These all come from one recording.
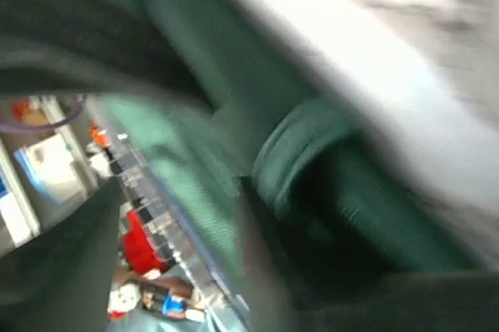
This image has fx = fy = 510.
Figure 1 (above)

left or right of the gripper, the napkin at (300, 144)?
Right
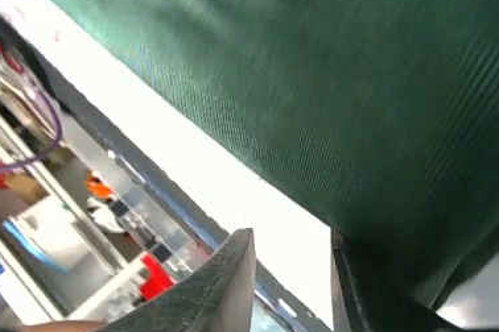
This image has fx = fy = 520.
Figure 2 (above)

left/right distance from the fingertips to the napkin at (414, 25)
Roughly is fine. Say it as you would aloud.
Right by two centimetres
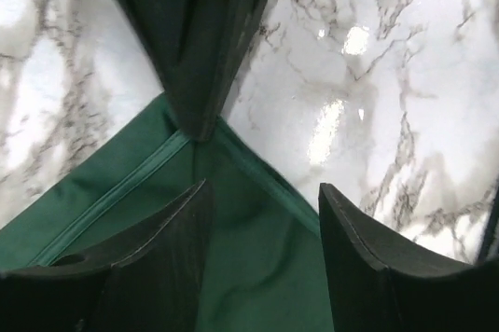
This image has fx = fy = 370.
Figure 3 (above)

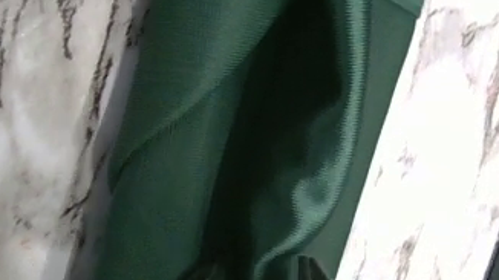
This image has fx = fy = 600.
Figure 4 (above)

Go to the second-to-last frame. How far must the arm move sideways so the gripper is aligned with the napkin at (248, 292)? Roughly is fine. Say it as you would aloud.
Left by one centimetre
